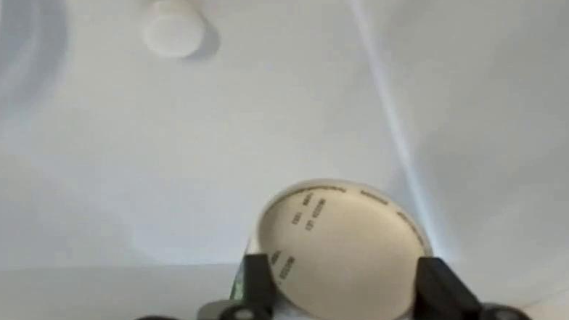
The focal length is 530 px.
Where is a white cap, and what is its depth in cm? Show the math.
Pixel: (174, 27)
Endpoints: (141, 28), (207, 28)
Size in pixels = 207 - 141 = 66 px
Physical size ≈ 2.9 cm
Distance = focal length * physical size / size in pixels = 530 * 2.9 / 66 = 23.3 cm
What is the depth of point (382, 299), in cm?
16.0
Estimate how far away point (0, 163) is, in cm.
31.8
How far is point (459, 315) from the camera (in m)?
0.133
